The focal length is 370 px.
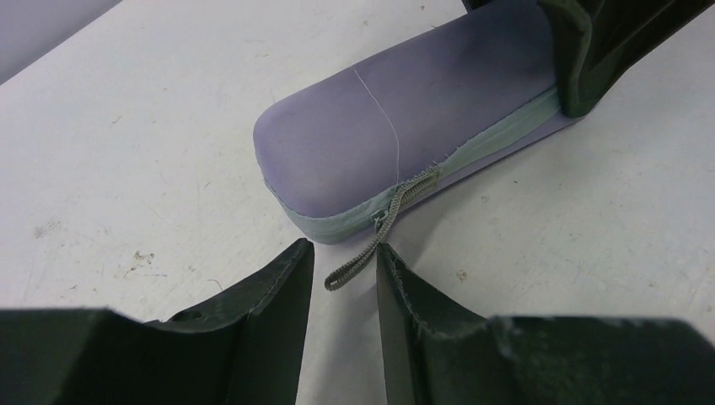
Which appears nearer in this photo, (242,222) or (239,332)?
(239,332)

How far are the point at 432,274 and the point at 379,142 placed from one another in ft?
0.227

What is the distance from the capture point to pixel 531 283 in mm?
159

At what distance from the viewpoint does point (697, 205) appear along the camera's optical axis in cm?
15.9

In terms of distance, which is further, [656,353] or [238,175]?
[238,175]

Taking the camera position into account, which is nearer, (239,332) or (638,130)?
(239,332)

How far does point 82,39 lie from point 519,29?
458 mm

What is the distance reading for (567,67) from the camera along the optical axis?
0.142 m

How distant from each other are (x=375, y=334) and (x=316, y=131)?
0.305 feet

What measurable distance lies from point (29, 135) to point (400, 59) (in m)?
0.351

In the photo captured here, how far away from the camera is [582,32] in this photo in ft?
0.388

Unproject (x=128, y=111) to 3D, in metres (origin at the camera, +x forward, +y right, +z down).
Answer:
(0.305, -0.192, -0.081)

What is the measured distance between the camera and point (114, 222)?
0.793 feet

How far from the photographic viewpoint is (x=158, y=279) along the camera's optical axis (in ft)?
0.685

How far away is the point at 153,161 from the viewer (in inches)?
10.39

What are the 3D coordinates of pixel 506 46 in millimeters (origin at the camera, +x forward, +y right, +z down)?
(160, 67, -71)

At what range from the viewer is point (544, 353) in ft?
0.101

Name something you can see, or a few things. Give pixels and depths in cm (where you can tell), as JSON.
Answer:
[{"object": "lavender oval case", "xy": [405, 126], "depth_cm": 14.6}, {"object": "zipper cord", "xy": [389, 221]}]
